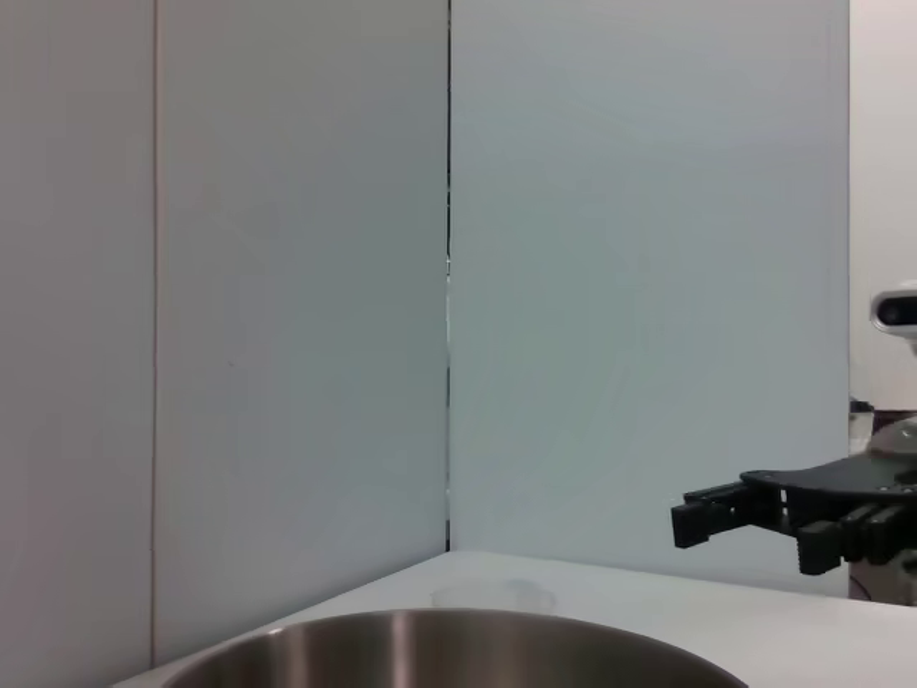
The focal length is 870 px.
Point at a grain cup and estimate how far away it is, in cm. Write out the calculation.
Pixel: (490, 596)
Edges: (435, 591), (555, 598)
Span in the image = √((555 - 435)² + (598 - 591)²) = 120 px
True span ≈ 10.4 cm
Depth = focal length × true span / span in the image = 870 × 10.4 / 120 = 75.4 cm
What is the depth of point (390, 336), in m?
0.837
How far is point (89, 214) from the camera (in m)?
0.556
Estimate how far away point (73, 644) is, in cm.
55.1
